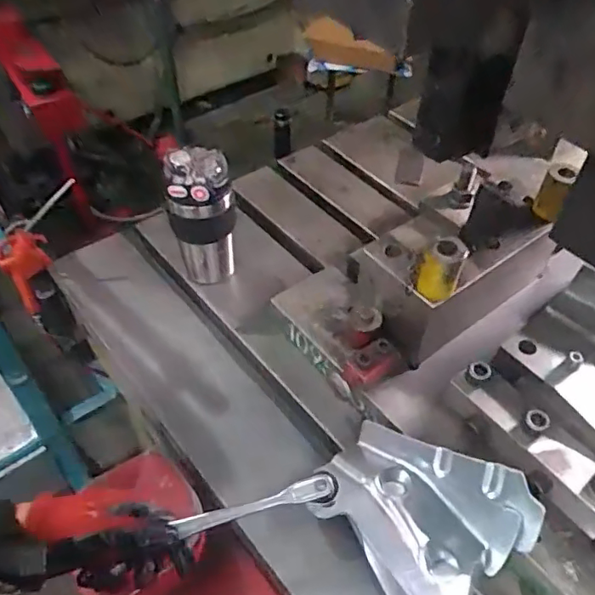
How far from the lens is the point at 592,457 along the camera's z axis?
1.677ft

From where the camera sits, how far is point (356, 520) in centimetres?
50.5

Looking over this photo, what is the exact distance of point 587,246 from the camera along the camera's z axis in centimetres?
42.4

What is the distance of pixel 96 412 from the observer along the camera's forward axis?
1008mm

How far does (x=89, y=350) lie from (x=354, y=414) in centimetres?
40.9

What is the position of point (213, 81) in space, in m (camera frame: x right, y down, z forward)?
(-0.288, -0.744, 1.953)

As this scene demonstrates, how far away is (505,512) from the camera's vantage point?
1.612 feet

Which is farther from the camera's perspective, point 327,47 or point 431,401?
point 327,47

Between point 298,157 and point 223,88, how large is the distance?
1212mm

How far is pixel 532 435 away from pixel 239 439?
1.018 ft

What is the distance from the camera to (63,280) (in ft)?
2.446

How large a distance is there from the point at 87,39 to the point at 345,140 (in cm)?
130.0

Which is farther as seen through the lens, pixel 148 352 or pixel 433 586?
pixel 148 352

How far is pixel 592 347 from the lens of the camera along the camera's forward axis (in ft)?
1.857

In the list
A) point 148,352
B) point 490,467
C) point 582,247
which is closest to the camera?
point 582,247

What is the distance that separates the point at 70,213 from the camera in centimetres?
196.1

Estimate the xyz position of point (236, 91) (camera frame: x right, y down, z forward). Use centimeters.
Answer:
(-21.4, -72.7, 199.9)

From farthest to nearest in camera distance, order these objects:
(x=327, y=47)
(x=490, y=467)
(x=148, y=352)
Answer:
(x=327, y=47) > (x=148, y=352) > (x=490, y=467)

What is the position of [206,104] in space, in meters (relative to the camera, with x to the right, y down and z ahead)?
(-0.324, -0.692, 2.030)

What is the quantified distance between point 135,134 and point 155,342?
4.685 feet

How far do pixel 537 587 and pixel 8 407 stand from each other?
87.7 cm

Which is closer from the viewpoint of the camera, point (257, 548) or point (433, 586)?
point (433, 586)

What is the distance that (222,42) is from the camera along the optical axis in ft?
6.021
